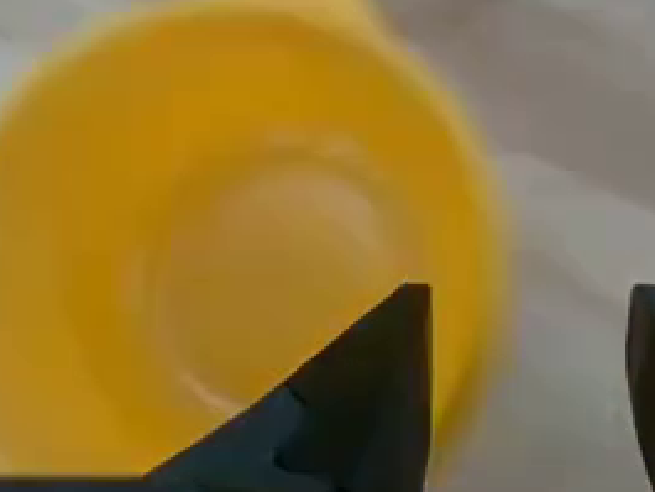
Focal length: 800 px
Prompt: What's the depth to the spot at 30,389?
a: 0.444 meters
b: 0.231 meters
c: 0.120 meters
Response: c

Prompt: Report the depth value at the spot at 418,21.
a: 0.056 meters
b: 0.160 meters
c: 0.034 meters
d: 0.095 meters
Response: b

Prompt: Where along the depth axis is the spot at 176,100, counting from the camera?
a: 0.128 meters
b: 0.202 meters
c: 0.081 meters
d: 0.319 meters
Response: a

Prompt: The spot at 515,359 from the spot at 240,297, distance?
a: 0.084 meters
b: 0.221 meters
c: 0.136 meters
d: 0.052 meters
Response: d

Prompt: If I'm looking through this camera, how far away is the spot at 515,359?
a: 0.146 meters
b: 0.031 meters
c: 0.015 meters
d: 0.068 meters
Response: a

Prompt: For the spot at 186,297 and the spot at 75,300, whose distance to the camera is larger?
a: the spot at 75,300
b: the spot at 186,297
Response: b

Prompt: How far does the spot at 240,297 lie from the point of view of this shot?
a: 0.154 meters
b: 0.408 meters
c: 0.250 meters
Response: a

